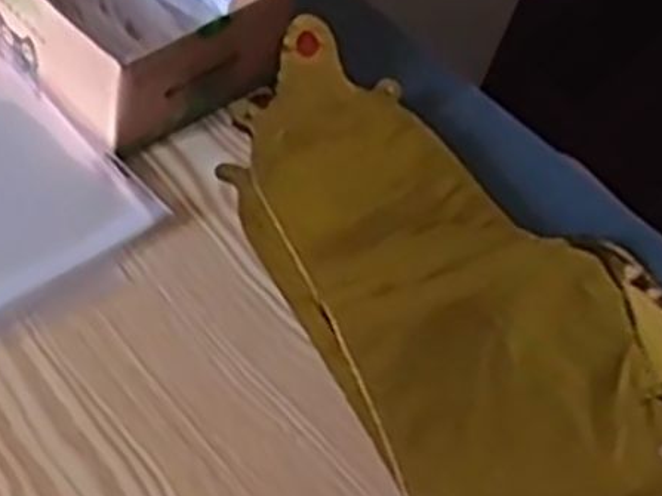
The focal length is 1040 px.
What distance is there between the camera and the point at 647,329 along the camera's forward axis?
58.0cm

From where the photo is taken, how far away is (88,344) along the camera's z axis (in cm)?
48.9

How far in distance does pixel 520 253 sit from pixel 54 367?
25.5 centimetres

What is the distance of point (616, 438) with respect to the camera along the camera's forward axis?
0.522m

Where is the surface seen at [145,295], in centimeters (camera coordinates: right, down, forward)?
(-9.3, 2.4, 51.2)

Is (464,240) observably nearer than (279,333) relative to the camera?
No

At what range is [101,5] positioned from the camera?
1.971ft

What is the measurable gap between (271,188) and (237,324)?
87 millimetres

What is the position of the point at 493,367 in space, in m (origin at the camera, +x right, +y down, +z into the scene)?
(0.076, 0.058, 0.524)

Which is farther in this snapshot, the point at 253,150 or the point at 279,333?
the point at 253,150

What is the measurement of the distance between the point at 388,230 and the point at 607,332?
0.396 feet

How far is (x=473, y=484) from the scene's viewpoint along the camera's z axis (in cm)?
48.6

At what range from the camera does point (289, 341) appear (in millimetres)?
514

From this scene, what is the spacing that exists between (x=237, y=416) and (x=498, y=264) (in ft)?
0.557

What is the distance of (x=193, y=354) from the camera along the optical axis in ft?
1.636

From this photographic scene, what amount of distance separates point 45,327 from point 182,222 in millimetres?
97

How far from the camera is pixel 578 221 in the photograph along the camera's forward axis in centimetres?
65.6

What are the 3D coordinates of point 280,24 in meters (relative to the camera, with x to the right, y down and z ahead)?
(-0.029, -0.124, 0.586)

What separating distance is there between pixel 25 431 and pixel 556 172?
0.368 m

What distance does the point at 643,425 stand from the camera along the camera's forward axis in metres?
0.536
